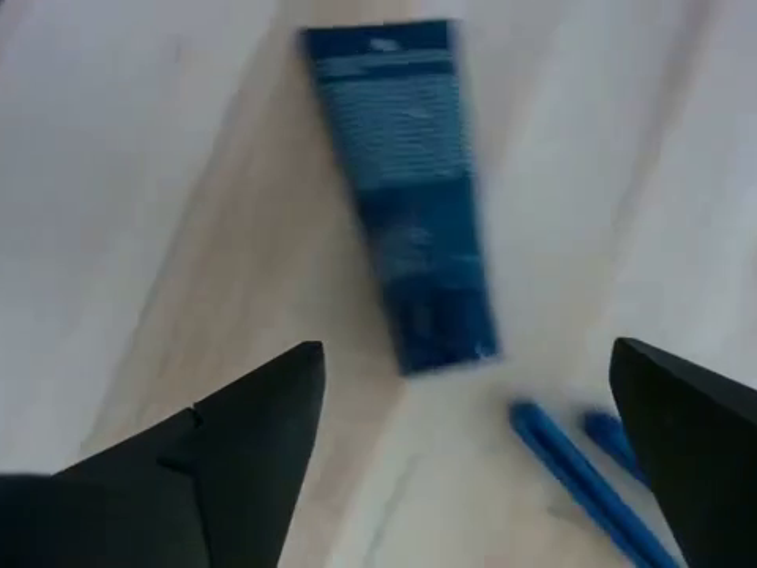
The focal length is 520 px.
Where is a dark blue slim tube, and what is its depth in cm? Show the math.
Pixel: (401, 188)
Endpoints: (354, 202), (473, 183)
Size in pixels = sqrt((473 - 354)^2 + (202 - 183)^2) = 121 px
Real size ≈ 3.2 cm
Distance from the camera = focal length * real size / size in pixels = 520 * 3.2 / 121 = 13.8 cm
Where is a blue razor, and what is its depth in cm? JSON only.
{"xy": [570, 450], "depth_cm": 15.0}
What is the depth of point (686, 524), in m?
0.09
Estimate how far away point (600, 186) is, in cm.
16.3
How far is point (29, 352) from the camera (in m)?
0.14
